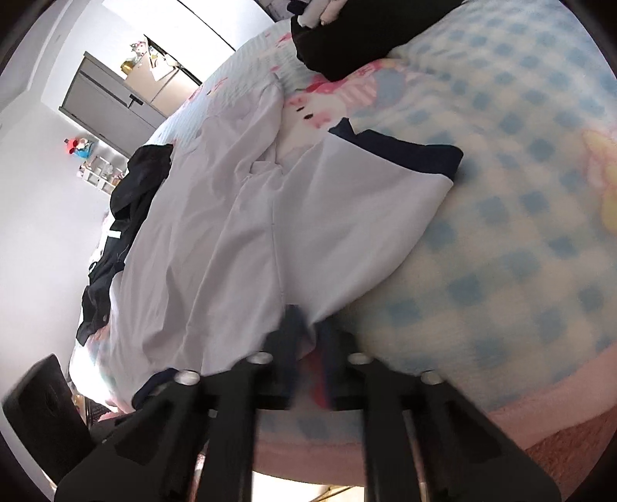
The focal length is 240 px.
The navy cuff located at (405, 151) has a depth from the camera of four inches.
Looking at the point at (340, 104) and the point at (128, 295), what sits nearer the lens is the point at (340, 104).
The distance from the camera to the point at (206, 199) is seven inches.
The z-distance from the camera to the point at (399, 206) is four inches.
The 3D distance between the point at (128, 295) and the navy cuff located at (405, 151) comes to fourteen inches.
